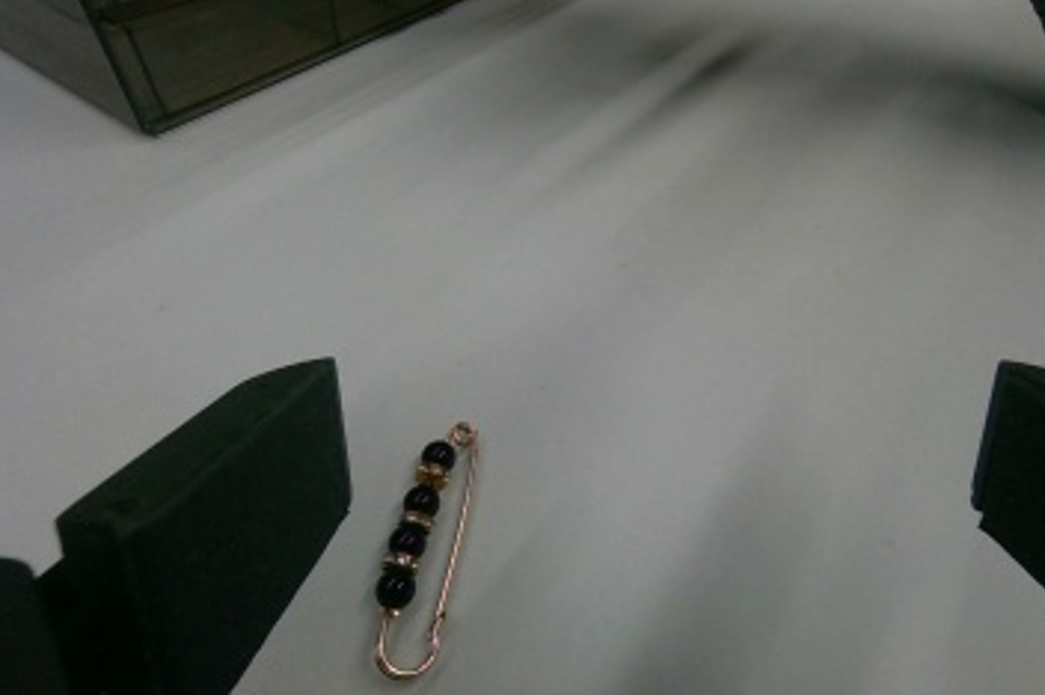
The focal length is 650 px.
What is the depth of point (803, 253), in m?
0.213
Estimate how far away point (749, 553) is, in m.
0.144
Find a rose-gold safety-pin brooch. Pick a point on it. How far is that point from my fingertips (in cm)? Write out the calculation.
Where the fingertips would meet: at (657, 381), depth ≈ 11.4 cm
Rose-gold safety-pin brooch: at (396, 586), depth ≈ 12.6 cm
Ahead = object depth − fingertip depth = 12.6 − 11.4 = 1.2 cm
Right of the fingertips ≈ -5.0 cm
Down from the fingertips ≈ 4.1 cm
Distance = √(ahead² + right² + down²) = √(1.2² + (-5.0)² + 4.1²) = 6.6 cm
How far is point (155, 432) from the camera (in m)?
0.144
